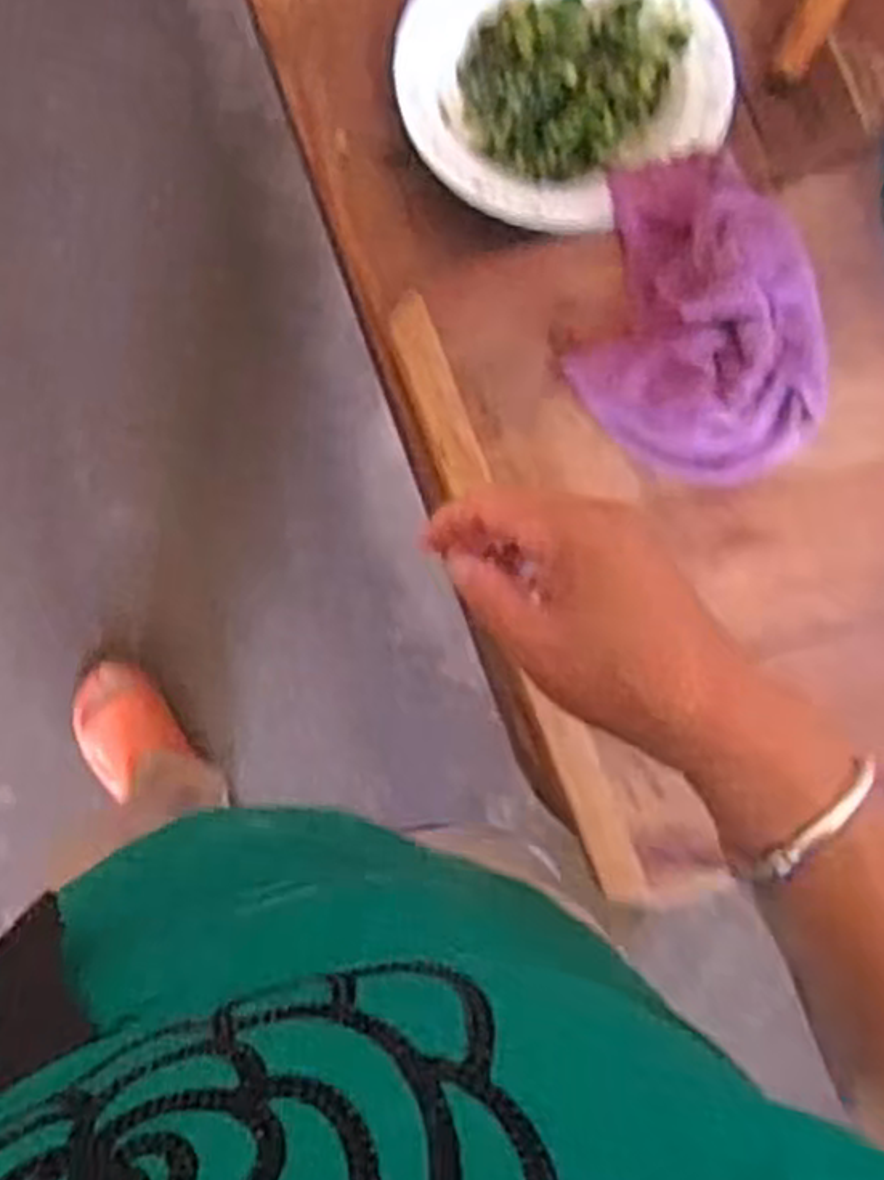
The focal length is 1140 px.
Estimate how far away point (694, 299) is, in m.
0.609
